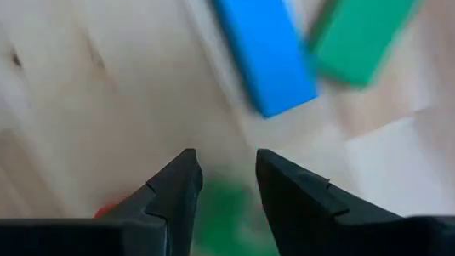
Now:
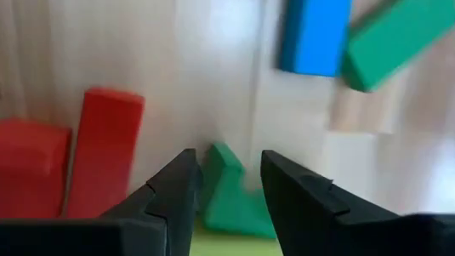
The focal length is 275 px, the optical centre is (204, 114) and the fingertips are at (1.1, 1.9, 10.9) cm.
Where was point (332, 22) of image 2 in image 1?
[279, 41]
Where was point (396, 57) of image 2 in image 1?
[382, 38]
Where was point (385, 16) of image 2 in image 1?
[344, 0]
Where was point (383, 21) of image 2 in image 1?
[343, 7]
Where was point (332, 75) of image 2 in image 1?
[316, 94]
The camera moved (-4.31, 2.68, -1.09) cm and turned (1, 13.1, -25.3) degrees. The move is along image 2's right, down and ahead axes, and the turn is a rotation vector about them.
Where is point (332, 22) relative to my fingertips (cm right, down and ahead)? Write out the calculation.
In image 1: (279, 41)
Lens distortion: small
With the camera's turn undone = (279, 41) rotated by (-1, -13.1, 25.3) degrees = (238, 73)
Shift in x = 238 - 332 = -94 px
Pixels from centre = 238 - 204 = 34 px
Depth = (focal length × move right - pixels from centre × move ahead) / shift = (275 × (-4.31) - 34 × (-1.09)) / (-94) = (-1185.25 - (-37.06)) / (-94) = -1148.19 / (-94) = 12.2 cm
Right of the camera = (x - centre x) × depth / focal length = (332 - 204) × 12.2 / 275 = 5.7 cm
Down from the camera = (y - centre y) × depth / focal length = (22 - 114) × 12.2 / 275 = -4.1 cm
Offset = (right, down, depth) - fingertips = (5.7, -4.1, 12.2) - (1.1, 1.9, 10.9) = (4.6, -6.0, 1.3) cm
Between the fingers? no
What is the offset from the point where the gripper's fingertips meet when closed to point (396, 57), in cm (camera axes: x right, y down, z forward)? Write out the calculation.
In image 1: (382, 38)
Lens distortion: small
With the camera's turn undone = (382, 38) rotated by (-1, -13.1, 25.3) degrees = (316, 112)
Shift in x = 316 - 396 = -80 px
Pixels from centre = 316 - 204 = 112 px
Depth = (focal length × move right - pixels from centre × move ahead) / shift = (275 × (-4.31) - 112 × (-1.09)) / (-80) = (-1185.25 - (-122.08)) / (-80) = -1063.17 / (-80) = 13.3 cm
Right of the camera = (x - centre x) × depth / focal length = (396 - 204) × 13.3 / 275 = 9.3 cm
Down from the camera = (y - centre y) × depth / focal length = (57 - 114) × 13.3 / 275 = -2.8 cm
Offset = (right, down, depth) - fingertips = (9.3, -2.8, 13.3) - (1.1, 1.9, 10.9) = (8.2, -4.7, 2.4) cm
Between the fingers? no
